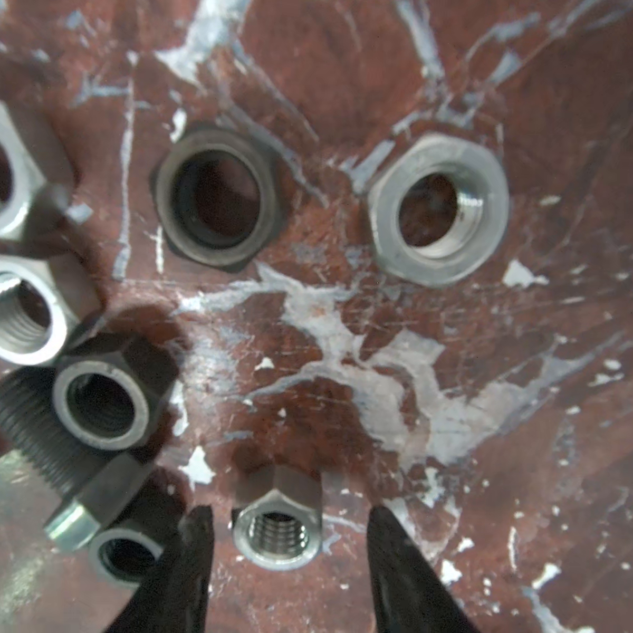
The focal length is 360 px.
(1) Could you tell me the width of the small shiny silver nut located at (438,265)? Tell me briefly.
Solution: 2.5 centimetres, roughly.
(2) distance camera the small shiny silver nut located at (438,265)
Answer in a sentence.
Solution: The small shiny silver nut located at (438,265) sits about 6.9 centimetres away.
